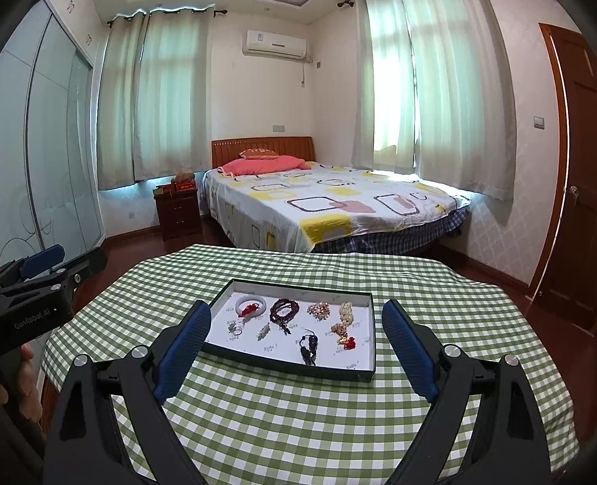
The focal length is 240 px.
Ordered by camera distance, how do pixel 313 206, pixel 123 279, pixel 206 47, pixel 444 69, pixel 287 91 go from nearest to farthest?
pixel 123 279
pixel 313 206
pixel 444 69
pixel 206 47
pixel 287 91

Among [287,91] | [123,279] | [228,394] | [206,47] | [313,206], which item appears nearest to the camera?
[228,394]

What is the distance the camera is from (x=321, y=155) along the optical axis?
9.682 feet

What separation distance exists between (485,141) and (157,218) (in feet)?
10.51

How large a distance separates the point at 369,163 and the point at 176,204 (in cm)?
196.3

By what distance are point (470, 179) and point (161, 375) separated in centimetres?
188.1

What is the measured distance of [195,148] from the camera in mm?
2267

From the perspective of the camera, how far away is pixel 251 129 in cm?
263.3

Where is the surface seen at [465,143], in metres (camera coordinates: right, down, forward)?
(1.195, -0.706, 1.263)

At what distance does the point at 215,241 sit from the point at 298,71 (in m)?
2.50

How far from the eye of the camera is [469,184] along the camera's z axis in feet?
4.41

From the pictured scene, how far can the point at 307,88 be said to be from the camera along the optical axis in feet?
9.04

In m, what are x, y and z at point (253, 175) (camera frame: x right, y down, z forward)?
(-0.417, -0.621, 2.106)

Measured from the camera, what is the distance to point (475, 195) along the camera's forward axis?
4.528 feet

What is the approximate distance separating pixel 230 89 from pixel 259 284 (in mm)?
2720

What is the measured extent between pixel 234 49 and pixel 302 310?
3110mm

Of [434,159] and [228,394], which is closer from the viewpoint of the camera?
[228,394]

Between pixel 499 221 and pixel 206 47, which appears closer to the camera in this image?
pixel 499 221

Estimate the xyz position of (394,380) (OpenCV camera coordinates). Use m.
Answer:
(0.156, 0.226, 0.314)

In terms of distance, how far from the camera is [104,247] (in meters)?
1.96

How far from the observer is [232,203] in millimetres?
1485

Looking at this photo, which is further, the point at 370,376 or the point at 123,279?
the point at 123,279

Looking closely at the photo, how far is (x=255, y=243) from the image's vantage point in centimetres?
120.3
